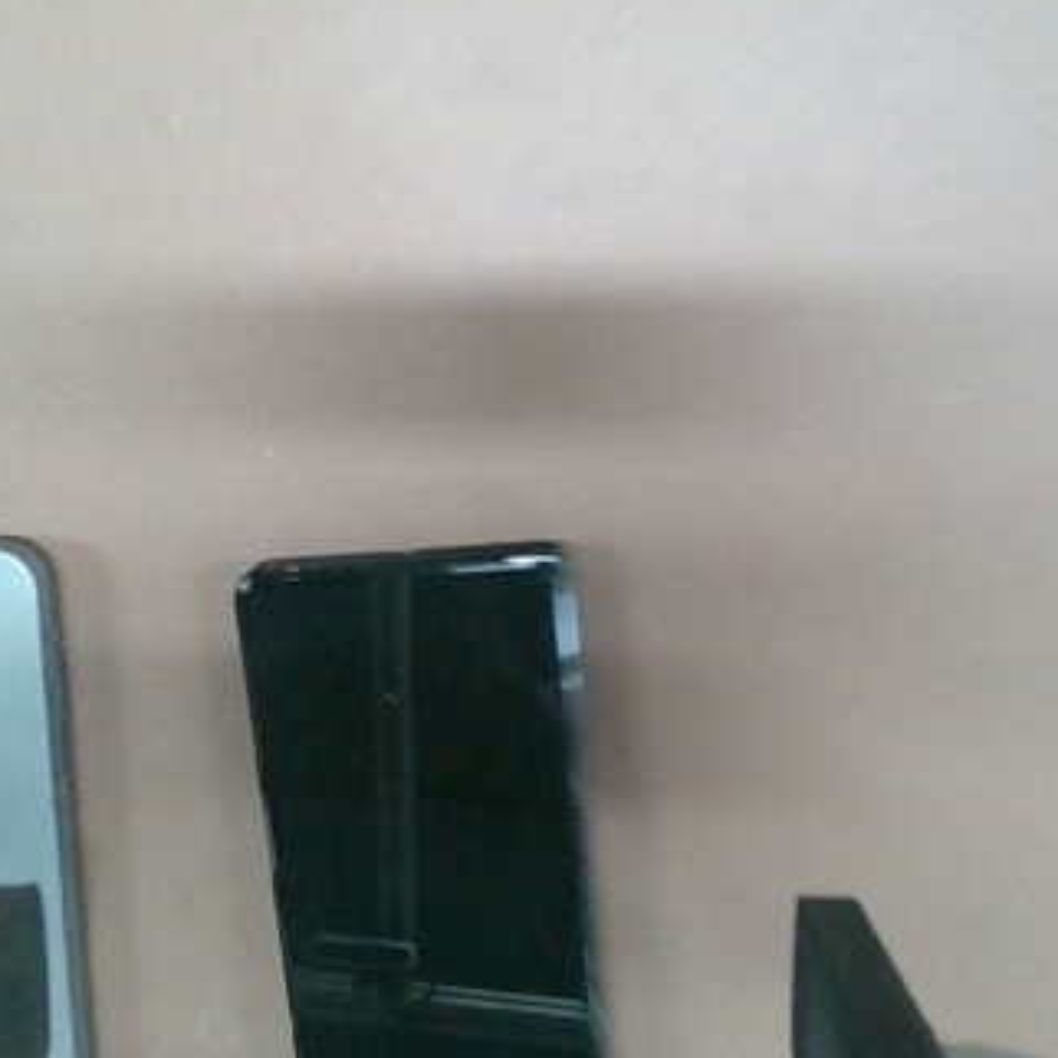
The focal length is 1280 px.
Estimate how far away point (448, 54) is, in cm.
26.0
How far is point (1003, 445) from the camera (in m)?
0.27
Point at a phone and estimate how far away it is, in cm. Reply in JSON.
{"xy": [432, 869], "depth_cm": 28.6}
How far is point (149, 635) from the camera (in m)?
0.29
